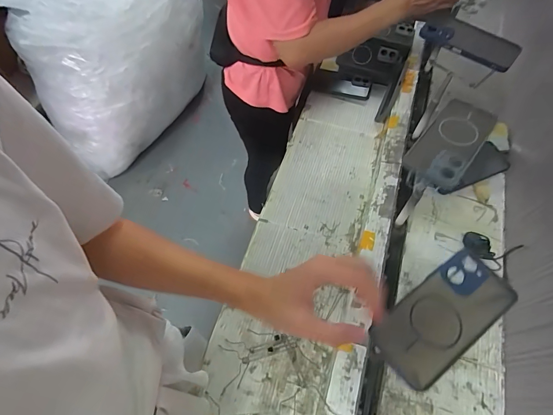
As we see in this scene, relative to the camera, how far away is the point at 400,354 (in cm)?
35.6

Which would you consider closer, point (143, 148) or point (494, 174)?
point (494, 174)

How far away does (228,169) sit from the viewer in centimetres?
190.6

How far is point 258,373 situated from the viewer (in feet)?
2.13

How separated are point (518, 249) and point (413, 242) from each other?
0.18 metres

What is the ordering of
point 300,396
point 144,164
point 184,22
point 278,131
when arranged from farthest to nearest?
point 144,164, point 184,22, point 278,131, point 300,396

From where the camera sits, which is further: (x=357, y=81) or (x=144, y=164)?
(x=144, y=164)

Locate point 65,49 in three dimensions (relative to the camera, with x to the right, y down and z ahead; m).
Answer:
(-0.872, -0.654, 1.426)

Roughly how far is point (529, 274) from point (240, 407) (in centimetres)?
56.3

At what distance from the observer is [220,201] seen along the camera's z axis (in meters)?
1.86

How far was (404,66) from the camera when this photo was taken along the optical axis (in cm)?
91.6

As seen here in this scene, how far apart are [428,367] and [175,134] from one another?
2006 mm

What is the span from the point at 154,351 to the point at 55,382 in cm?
17.6

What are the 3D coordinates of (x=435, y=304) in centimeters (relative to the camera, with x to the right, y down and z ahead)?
(17.3, 10.5, 37.3)

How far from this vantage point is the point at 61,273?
0.882 feet

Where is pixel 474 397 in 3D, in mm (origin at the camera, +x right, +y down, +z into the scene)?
(329, 315, 573)

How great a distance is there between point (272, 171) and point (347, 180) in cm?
48.0

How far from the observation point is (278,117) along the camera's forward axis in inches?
47.47

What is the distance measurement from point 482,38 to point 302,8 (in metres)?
0.33

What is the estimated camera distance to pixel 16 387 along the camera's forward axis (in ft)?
0.70

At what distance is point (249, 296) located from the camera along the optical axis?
14.06 inches

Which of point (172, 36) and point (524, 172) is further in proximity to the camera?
point (172, 36)

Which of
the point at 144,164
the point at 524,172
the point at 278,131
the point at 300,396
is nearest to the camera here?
the point at 300,396
